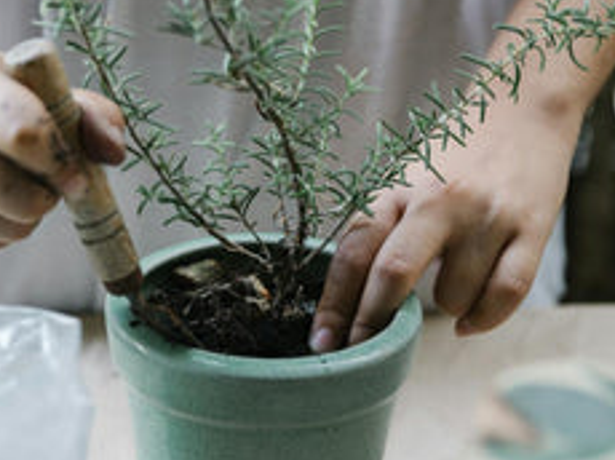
The camera sees point 185,418 at a depth of seventy-five centimetres.
The depth of the wooden tool handle is seventy centimetres.
From where the picture was taken, the blue-green planter located at 258,450 is about seventy-five centimetres away.
Of point 247,423 and point 391,65, the one nearer the lens is point 247,423.
From the look of it, point 482,215 is eighty-three centimetres from the camera.
The estimated distance from the wooden tool handle located at 97,191 to the blue-green planter located at 258,450 is sixteen centimetres.
